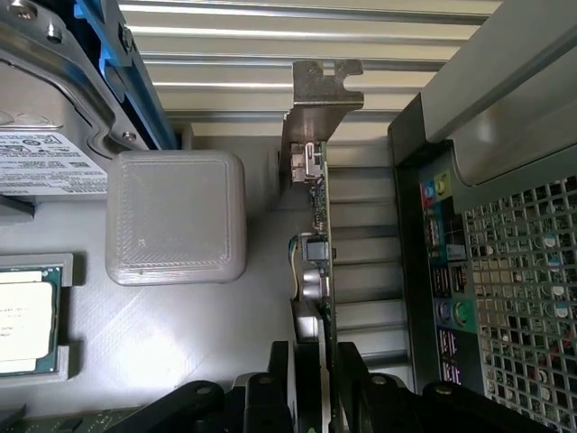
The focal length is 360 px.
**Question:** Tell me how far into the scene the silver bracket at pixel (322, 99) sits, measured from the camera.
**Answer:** 9.3 cm.

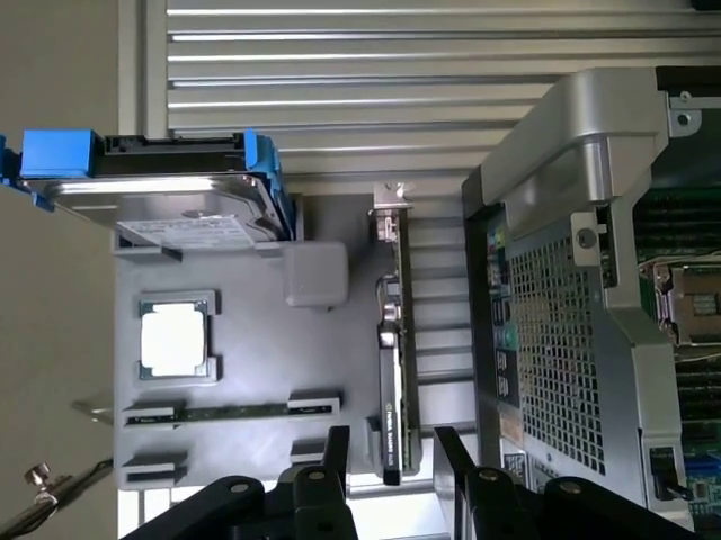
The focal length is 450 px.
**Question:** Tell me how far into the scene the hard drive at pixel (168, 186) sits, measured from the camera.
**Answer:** 18.6 cm.

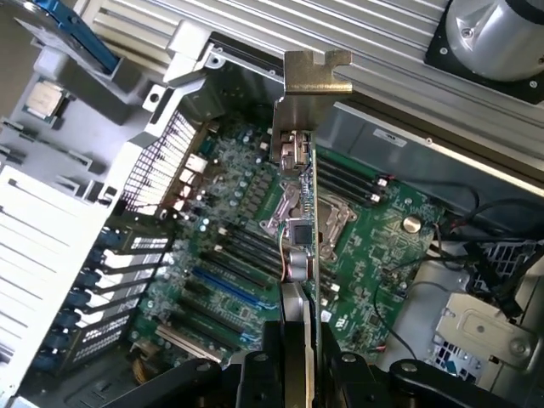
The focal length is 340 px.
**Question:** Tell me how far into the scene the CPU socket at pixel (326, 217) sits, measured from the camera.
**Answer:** 40.6 cm.

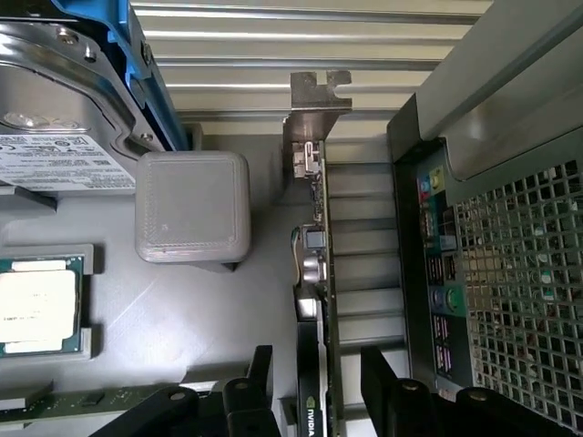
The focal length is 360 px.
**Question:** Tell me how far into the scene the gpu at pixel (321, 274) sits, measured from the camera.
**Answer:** 14.8 cm.

